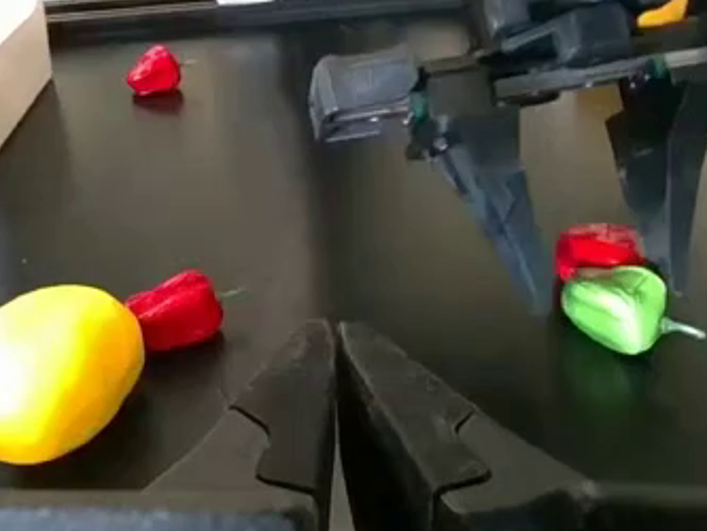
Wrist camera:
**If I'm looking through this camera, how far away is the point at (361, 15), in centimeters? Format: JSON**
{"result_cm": 57.6}

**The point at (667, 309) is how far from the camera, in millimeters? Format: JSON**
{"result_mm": 281}

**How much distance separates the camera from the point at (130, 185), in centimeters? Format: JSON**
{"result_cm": 35.6}

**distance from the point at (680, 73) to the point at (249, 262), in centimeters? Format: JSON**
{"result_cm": 17.8}

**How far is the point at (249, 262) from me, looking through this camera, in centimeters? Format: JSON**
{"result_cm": 30.4}

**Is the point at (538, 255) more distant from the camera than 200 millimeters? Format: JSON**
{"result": true}

